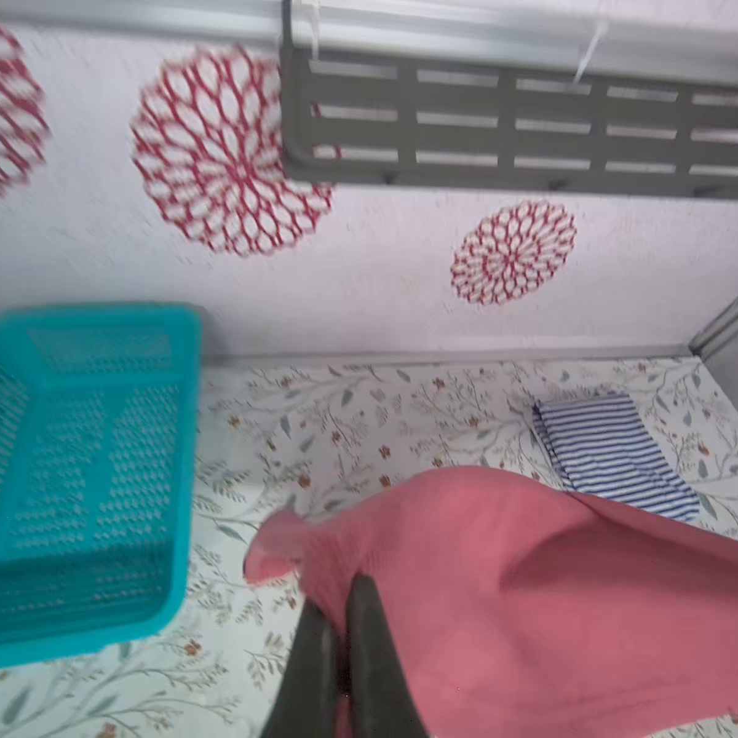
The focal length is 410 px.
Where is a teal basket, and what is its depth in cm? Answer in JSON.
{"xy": [30, 559], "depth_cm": 44.9}
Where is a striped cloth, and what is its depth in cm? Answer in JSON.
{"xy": [608, 462], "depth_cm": 57.1}
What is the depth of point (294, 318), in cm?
60.1
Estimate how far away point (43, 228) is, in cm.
44.3
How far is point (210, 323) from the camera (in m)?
0.582
